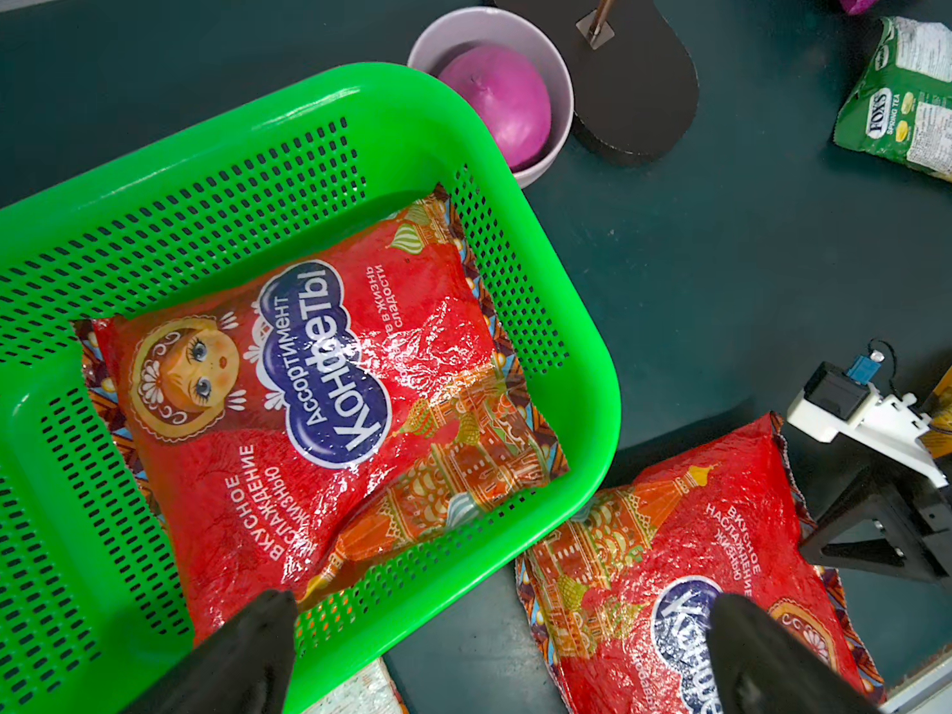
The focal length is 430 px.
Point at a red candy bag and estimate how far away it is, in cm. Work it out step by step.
Pixel: (322, 390)
Endpoints: (148, 480), (508, 346)
Apparent size = √((508 - 148)² + (480 - 346)²) = 384 px
Physical size ≈ 21.8 cm
Depth = focal length × physical size / apparent size = 430 × 21.8 / 384 = 24.4 cm
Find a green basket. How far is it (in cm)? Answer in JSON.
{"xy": [39, 615], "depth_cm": 24.8}
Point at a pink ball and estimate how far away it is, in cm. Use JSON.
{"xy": [494, 76], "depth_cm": 27.6}
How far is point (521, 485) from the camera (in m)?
0.251
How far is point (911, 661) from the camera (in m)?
0.378
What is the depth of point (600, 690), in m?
0.291
